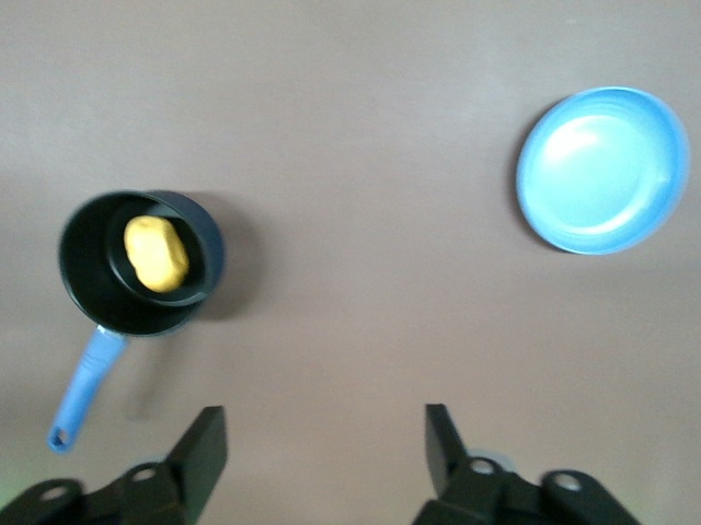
Q1. left or right of the gripper, the potato at (157, 255)?
A1. left

Q2. left/right + up/down from the gripper's centerline to the pot at (75, 225)
In cm, please.
A2. left 29.4, then up 6.7

Q3. Advance the TCP 14 cm along its approach direction: would it remain short of the pot at (75, 225)? Reply YES or NO.
A3. YES

Q4. How far ahead, along the approach direction, is the potato at (157, 255) from the gripper fingers (cm)? Digits only.
A4. 34.3

Q5. What vertical correction in the tool frame aligns the tool tip with the potato at (157, 255) (cm)?
A5. up 3.1

